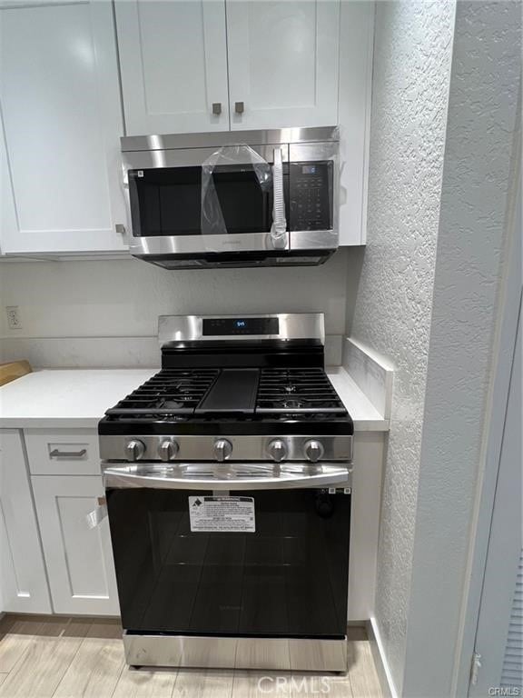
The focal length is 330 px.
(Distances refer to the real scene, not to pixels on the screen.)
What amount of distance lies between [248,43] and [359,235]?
0.73m

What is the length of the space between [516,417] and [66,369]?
1804 mm

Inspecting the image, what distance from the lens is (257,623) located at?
1074 mm

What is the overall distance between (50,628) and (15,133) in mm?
1910

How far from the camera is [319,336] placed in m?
1.48

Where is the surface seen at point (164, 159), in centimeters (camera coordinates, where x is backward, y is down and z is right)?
(-109, -63, -32)

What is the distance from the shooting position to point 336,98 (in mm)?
1120

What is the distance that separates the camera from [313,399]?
106cm

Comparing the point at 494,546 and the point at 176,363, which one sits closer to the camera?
the point at 494,546

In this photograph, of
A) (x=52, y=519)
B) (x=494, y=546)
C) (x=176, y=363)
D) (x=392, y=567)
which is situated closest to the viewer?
(x=494, y=546)

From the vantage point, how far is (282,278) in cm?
155

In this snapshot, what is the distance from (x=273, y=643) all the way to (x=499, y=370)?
1111 millimetres

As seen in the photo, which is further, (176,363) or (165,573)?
(176,363)

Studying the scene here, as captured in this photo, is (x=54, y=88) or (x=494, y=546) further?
(x=54, y=88)

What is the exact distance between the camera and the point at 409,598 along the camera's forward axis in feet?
2.85

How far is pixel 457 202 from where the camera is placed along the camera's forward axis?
2.24 feet

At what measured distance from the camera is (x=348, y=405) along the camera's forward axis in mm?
1109

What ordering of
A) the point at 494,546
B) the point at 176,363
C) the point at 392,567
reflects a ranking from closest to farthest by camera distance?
1. the point at 494,546
2. the point at 392,567
3. the point at 176,363

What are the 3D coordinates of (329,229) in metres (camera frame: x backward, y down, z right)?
(-1.10, -0.40, 0.23)

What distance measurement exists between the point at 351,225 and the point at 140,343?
1116mm

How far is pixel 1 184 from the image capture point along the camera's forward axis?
1241mm

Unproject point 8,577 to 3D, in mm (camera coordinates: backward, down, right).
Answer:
(-1233, 859, -951)

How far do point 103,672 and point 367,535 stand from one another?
104cm
